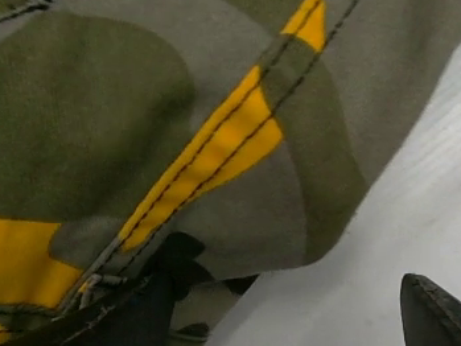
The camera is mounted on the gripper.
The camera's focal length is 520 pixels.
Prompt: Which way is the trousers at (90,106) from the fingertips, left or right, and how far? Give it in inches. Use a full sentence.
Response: The TCP must translate sideways to align with the trousers at (90,106), by 1.8 in left.

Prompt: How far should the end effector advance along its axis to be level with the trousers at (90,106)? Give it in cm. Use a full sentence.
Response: Counting only the direction the gripper points, the trousers at (90,106) is ahead of the jaw tips by 1.8 cm.

